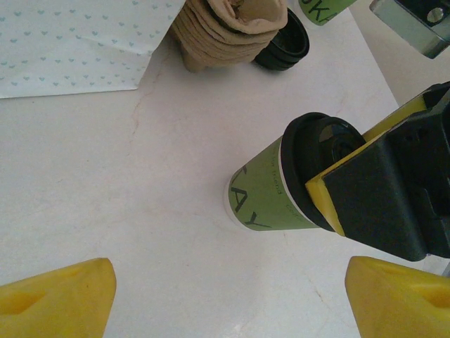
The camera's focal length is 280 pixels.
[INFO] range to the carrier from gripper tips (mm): 204
